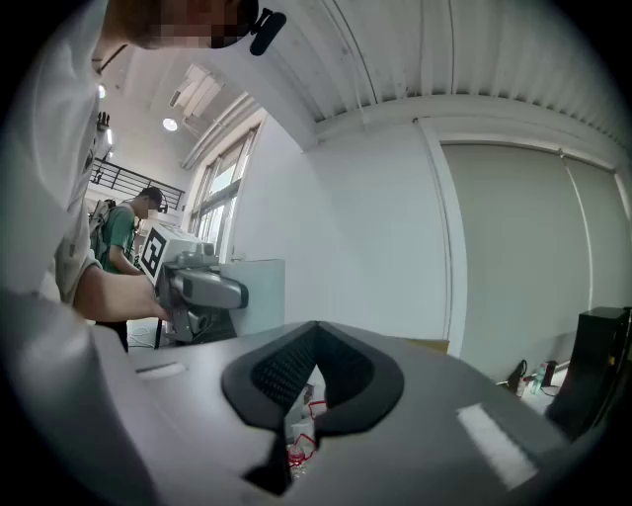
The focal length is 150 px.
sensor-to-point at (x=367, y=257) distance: 38.6 inches
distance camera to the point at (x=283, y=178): 60.4 inches
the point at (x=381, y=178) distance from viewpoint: 40.2 inches
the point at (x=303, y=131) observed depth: 47.1 inches
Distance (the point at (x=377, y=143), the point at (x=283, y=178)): 39.5 inches
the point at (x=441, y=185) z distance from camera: 30.5 inches
